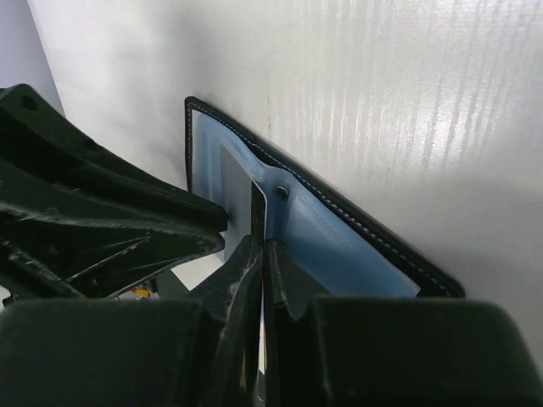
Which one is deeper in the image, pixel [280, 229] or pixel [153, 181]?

pixel [153, 181]

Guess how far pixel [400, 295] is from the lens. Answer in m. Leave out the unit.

0.113

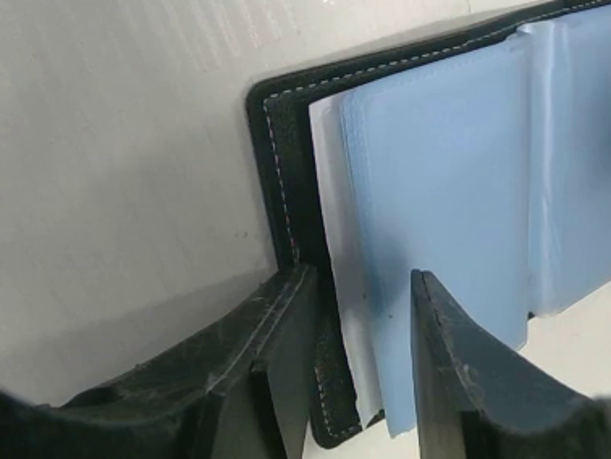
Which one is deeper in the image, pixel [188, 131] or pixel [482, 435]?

pixel [188, 131]

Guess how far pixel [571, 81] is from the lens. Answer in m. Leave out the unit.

0.174

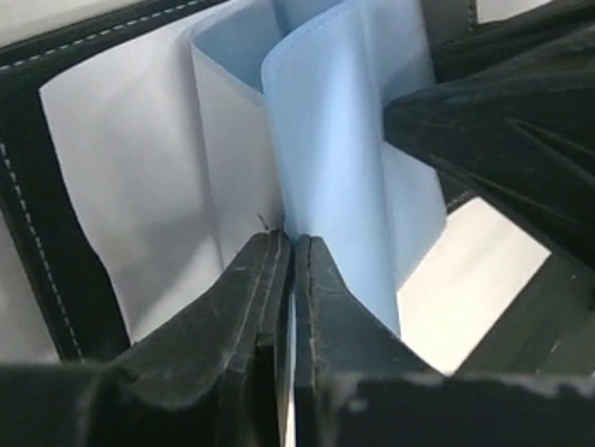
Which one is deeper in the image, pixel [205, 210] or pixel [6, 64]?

pixel [205, 210]

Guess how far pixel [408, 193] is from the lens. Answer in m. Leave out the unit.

0.198

